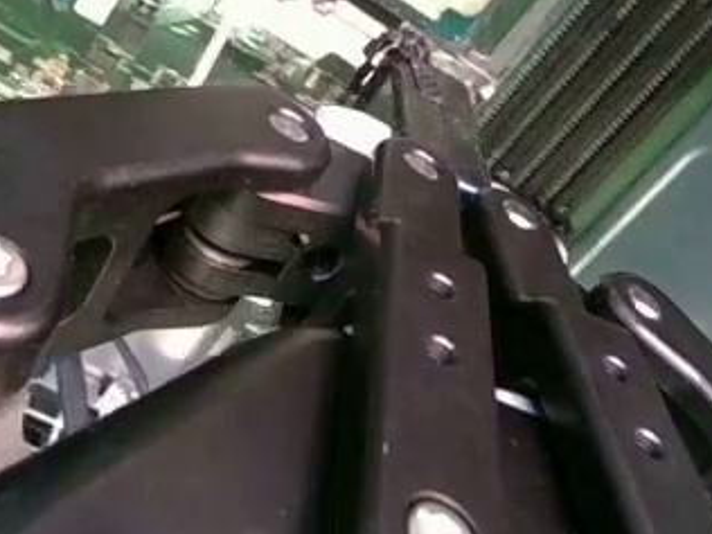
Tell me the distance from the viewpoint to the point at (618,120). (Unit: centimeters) 23.7 cm
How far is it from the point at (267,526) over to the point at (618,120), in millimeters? 194 mm
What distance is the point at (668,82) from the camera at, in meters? 0.231 m
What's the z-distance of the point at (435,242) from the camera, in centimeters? 10.6 cm
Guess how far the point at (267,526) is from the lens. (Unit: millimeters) 70 mm
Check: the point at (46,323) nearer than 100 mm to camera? Yes
